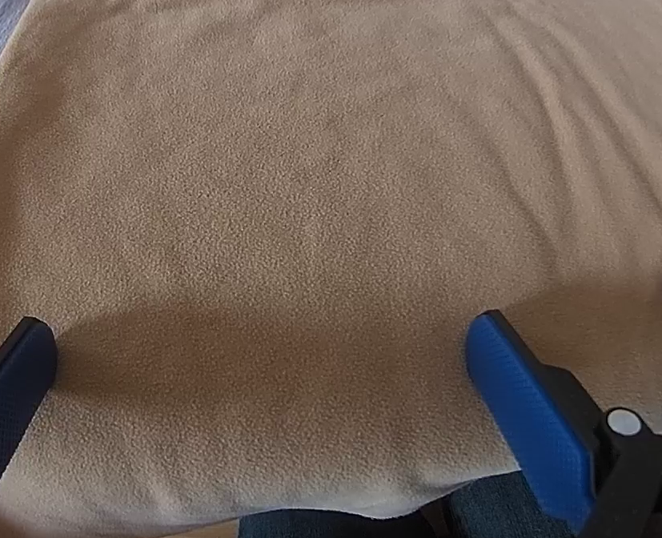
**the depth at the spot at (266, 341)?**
It's about 4.4 inches away.

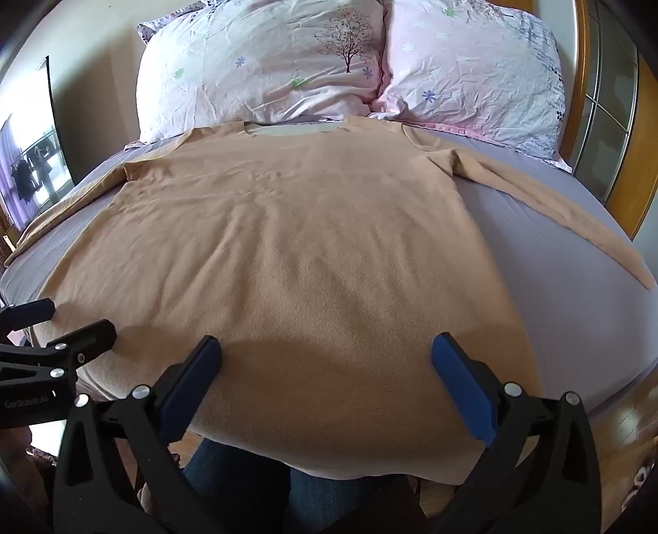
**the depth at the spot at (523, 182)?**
It's about 9.6 inches away.

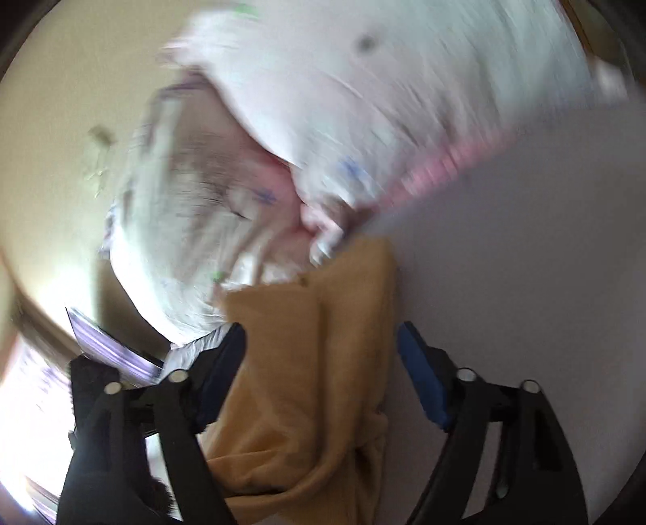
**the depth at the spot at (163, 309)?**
It's about 14.7 inches away.

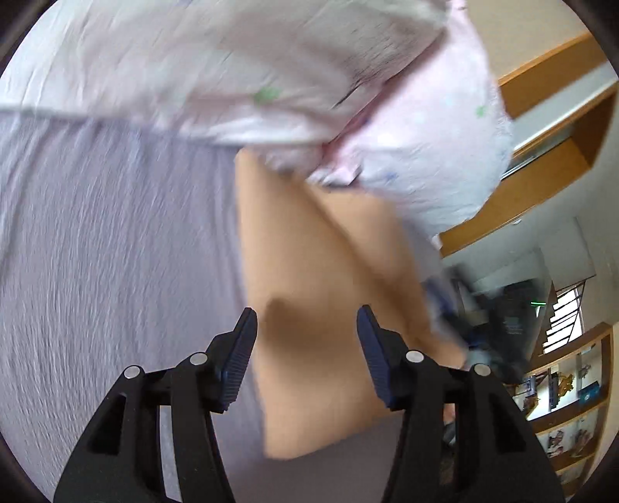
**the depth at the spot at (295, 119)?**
It's about 8.4 inches away.

